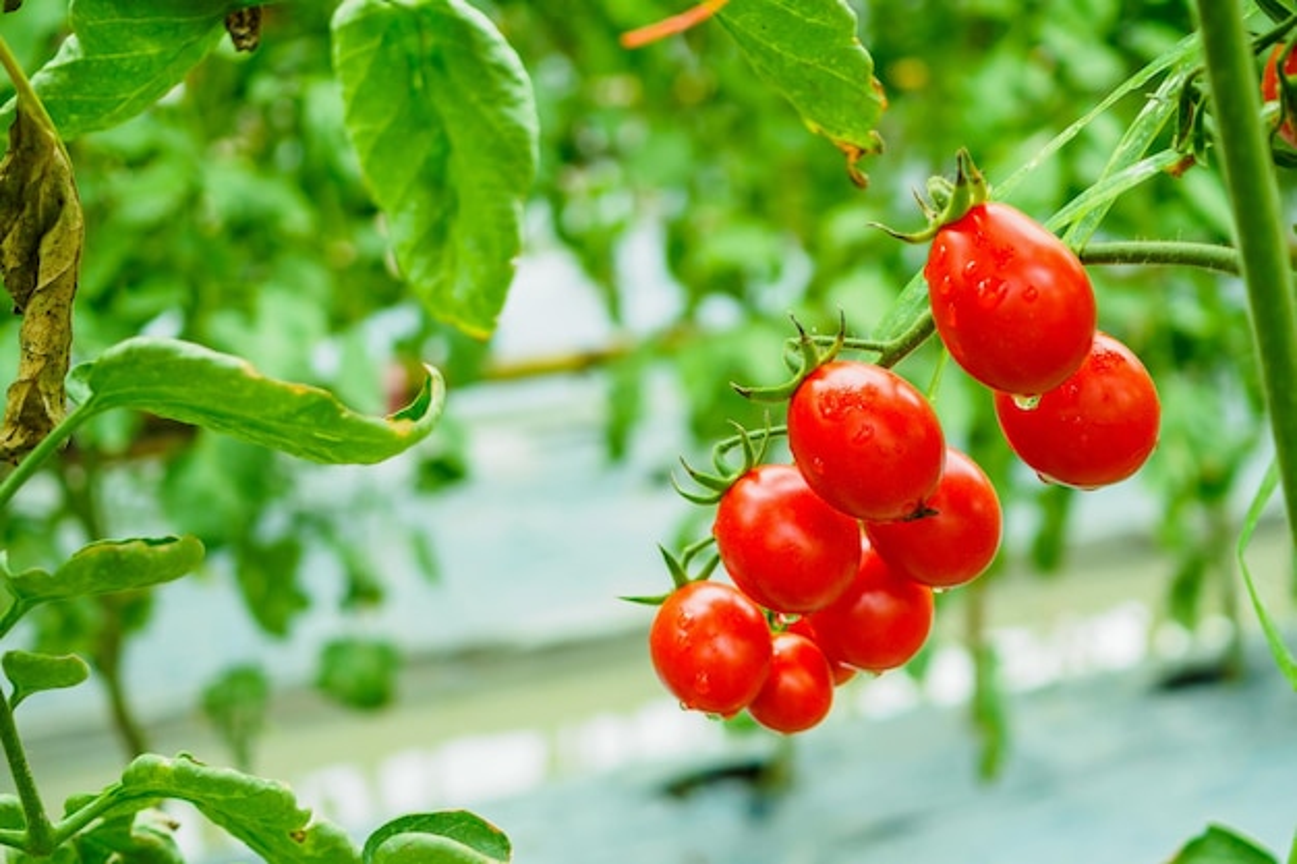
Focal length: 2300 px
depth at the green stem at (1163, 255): 431 mm
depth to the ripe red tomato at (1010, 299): 427 mm
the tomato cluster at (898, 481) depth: 445 mm
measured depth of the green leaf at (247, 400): 412 mm
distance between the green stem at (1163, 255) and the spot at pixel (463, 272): 132 mm
